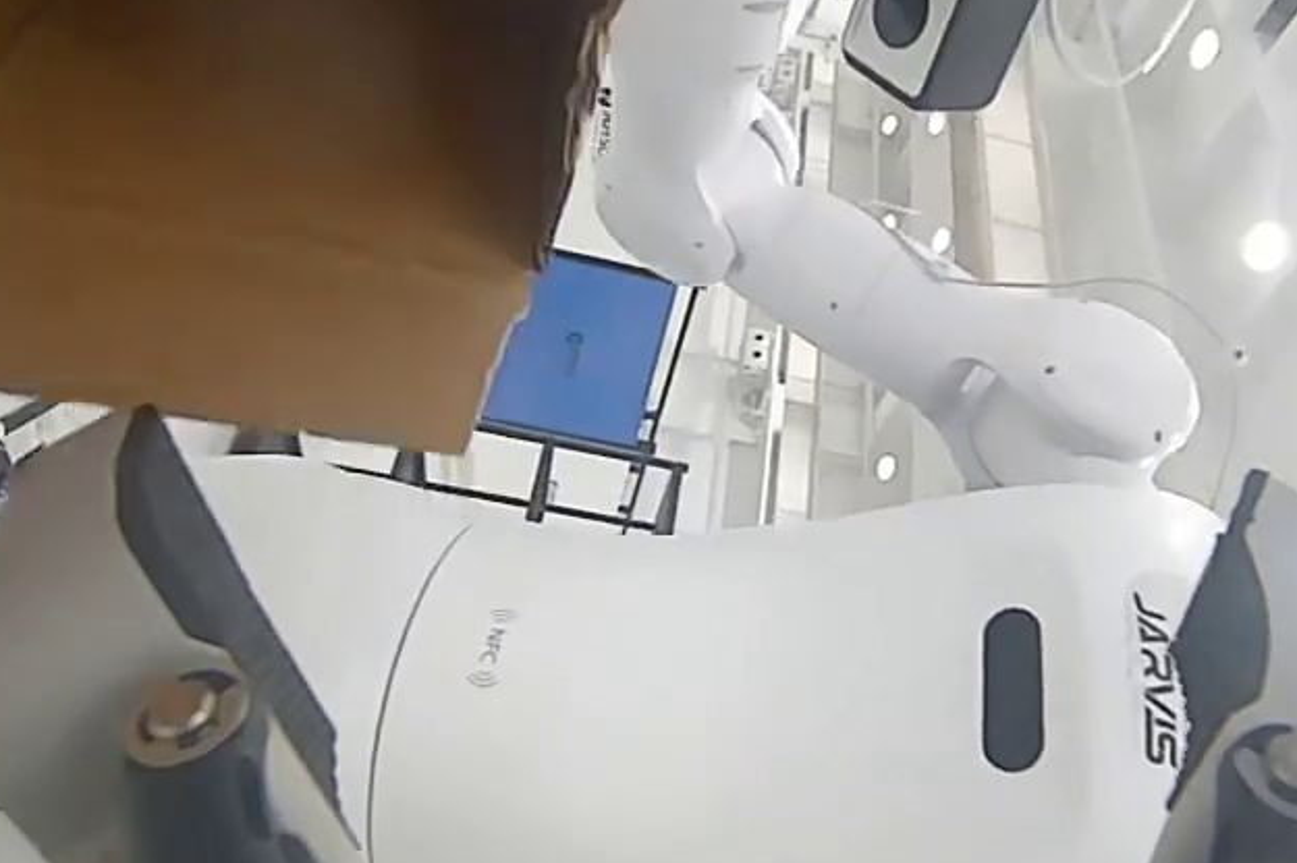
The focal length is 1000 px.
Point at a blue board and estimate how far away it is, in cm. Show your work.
Position in the image: (580, 370)
Edge pixels: (560, 435), (603, 260)
Size in pixels = sqrt((603 - 560)^2 + (435 - 260)^2) = 180 px
True size: about 81.5 cm
Distance from the camera = focal length * true size / size in pixels = 1000 * 81.5 / 180 = 452.8 cm
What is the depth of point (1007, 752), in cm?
38.3
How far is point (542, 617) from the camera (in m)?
0.450
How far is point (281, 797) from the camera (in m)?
0.071
